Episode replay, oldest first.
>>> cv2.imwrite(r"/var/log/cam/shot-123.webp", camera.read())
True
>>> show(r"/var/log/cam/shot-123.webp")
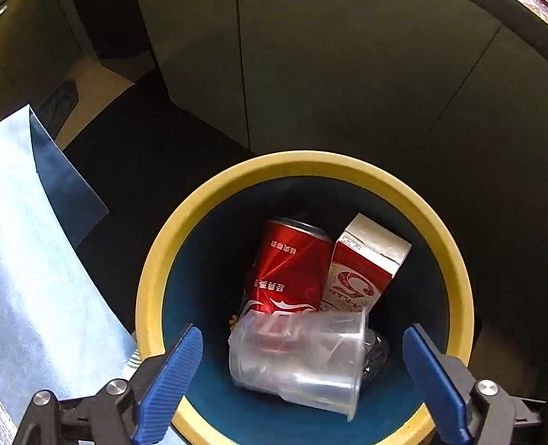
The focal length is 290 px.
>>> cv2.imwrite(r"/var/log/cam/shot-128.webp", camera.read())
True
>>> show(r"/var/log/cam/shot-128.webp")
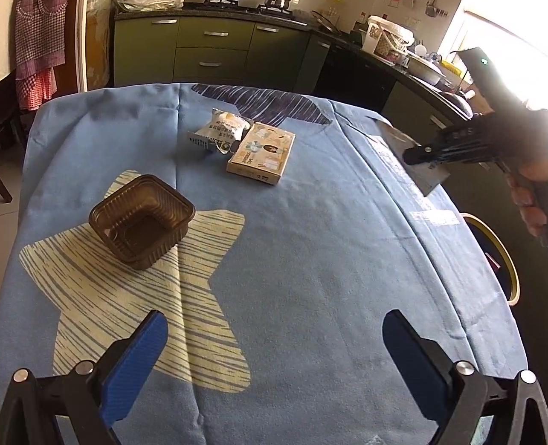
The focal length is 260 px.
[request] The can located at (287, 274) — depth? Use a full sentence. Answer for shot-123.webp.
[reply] Seen from the camera, the can located at (287, 274) lies at a depth of 228 mm.
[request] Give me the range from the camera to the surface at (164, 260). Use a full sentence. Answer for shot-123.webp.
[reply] The estimated depth of the surface at (164, 260) from the camera is 181 mm.
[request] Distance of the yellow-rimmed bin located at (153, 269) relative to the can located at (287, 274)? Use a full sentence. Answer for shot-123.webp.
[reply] The direct distance between the can located at (287, 274) and the yellow-rimmed bin located at (153, 269) works out to 104 mm.
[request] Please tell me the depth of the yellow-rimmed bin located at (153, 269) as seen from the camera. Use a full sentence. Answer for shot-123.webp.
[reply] The yellow-rimmed bin located at (153, 269) has a depth from the camera of 177 mm.
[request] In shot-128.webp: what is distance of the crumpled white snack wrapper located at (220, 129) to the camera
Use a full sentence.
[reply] The crumpled white snack wrapper located at (220, 129) sits 275 mm from the camera.
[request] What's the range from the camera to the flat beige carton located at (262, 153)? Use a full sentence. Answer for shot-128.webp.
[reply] The camera sees the flat beige carton located at (262, 153) at a depth of 291 mm.
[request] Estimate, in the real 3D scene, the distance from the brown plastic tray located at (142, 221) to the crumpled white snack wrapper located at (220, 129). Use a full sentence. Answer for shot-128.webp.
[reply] Going straight from the brown plastic tray located at (142, 221) to the crumpled white snack wrapper located at (220, 129) covers 133 mm.
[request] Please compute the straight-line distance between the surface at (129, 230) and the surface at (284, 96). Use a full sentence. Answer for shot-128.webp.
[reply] The distance of the surface at (129, 230) from the surface at (284, 96) is about 335 mm.
